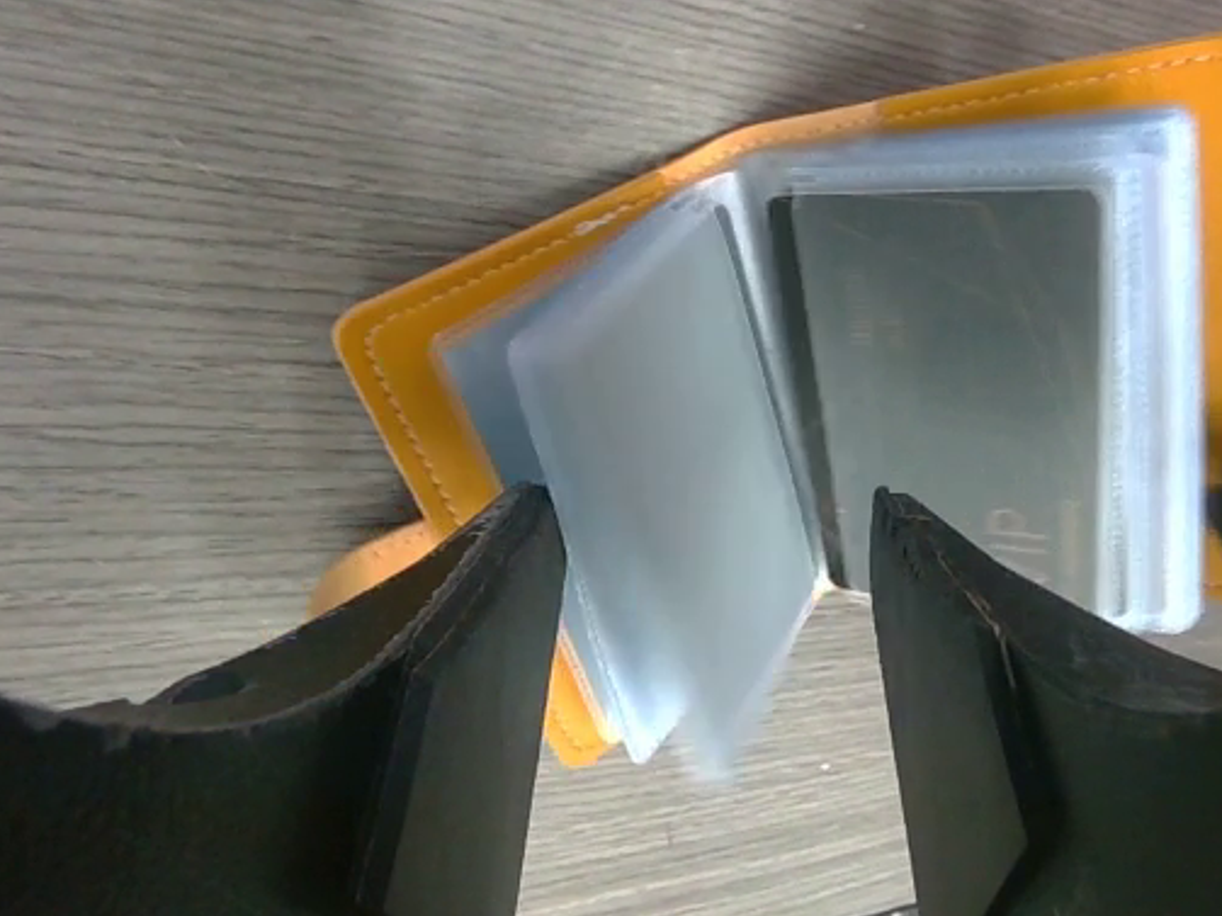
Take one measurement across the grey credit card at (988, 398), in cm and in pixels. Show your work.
Physical size ≈ 5.5 cm
Endpoints: (801, 402), (1102, 396)
Apparent size = √((1102 - 801)² + (402 - 396)²) = 301 px
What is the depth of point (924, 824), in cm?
11.0
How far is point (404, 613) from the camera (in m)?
0.09
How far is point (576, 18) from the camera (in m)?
0.15
